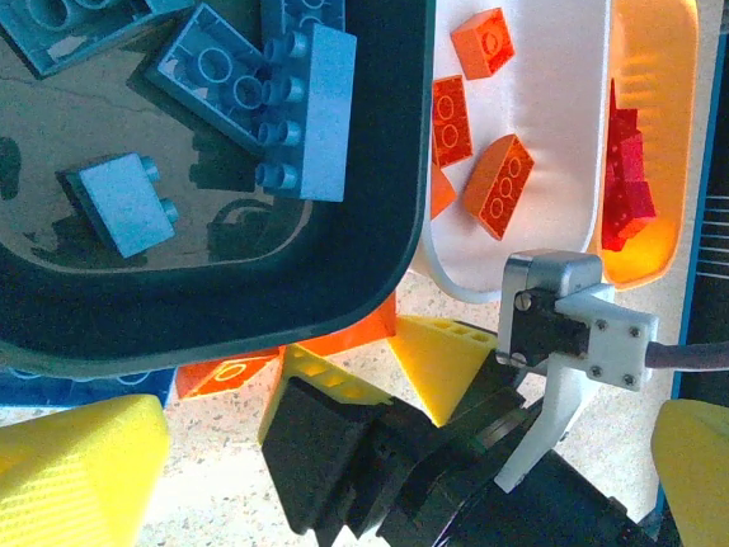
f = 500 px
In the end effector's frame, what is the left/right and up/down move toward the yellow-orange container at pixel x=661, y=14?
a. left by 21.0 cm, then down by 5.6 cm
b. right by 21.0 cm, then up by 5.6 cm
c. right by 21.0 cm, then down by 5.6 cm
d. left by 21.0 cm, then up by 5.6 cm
b.
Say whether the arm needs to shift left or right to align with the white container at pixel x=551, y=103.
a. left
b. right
b.
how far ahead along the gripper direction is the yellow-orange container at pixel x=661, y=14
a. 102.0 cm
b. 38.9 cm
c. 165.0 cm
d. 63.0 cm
b.
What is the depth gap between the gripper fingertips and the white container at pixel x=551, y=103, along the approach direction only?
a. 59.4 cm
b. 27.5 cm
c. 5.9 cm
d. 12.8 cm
b.
